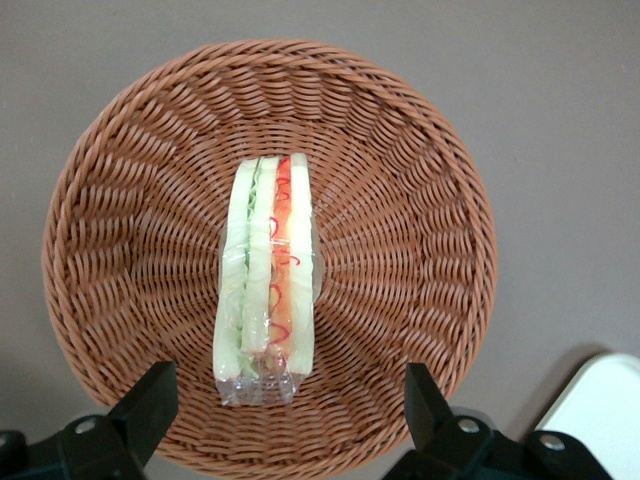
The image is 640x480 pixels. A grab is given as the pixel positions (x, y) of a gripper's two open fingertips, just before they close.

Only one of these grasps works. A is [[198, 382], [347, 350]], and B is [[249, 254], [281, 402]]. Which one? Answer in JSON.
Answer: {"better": "A", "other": "slips"}

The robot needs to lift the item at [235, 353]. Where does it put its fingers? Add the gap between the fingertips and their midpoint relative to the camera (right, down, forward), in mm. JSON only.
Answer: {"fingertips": [[187, 332], [348, 295]], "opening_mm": 87, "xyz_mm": [-29, 36, 204]}

